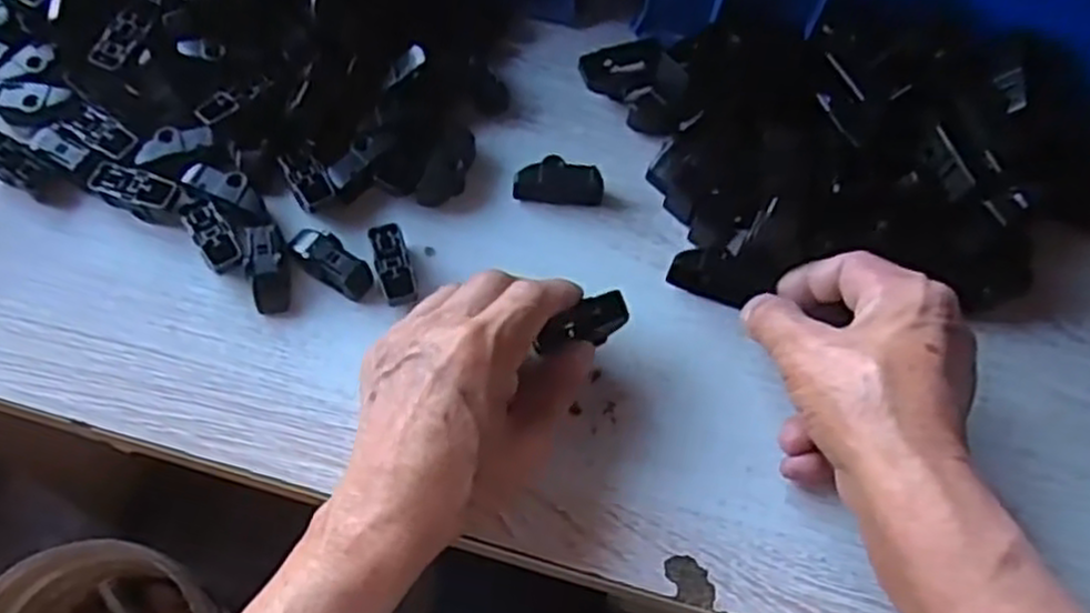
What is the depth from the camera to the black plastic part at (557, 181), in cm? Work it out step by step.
Edges: (514, 176), (604, 186)
Real size parallel to the image plane ~ 4.7 cm
Size in the image = sqrt((604 - 514)**2 + (186 - 176)**2) = 91 px
Focal length ~ 840 px
Depth = focal length * real size / size in the image = 840 * 4.7 / 91 = 43.4 cm
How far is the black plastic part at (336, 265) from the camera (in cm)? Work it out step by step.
Edges: (296, 234), (368, 292)
Real size parallel to the image plane ~ 4.7 cm
Size in the image = sqrt((368 - 296)**2 + (292 - 234)**2) = 92 px
Depth = focal length * real size / size in the image = 840 * 4.7 / 92 = 42.9 cm
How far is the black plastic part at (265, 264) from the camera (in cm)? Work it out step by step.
Edges: (258, 224), (277, 315)
Real size parallel to the image plane ~ 4.6 cm
Size in the image = sqrt((277 - 258)**2 + (315 - 224)**2) = 93 px
Depth = focal length * real size / size in the image = 840 * 4.6 / 93 = 41.5 cm
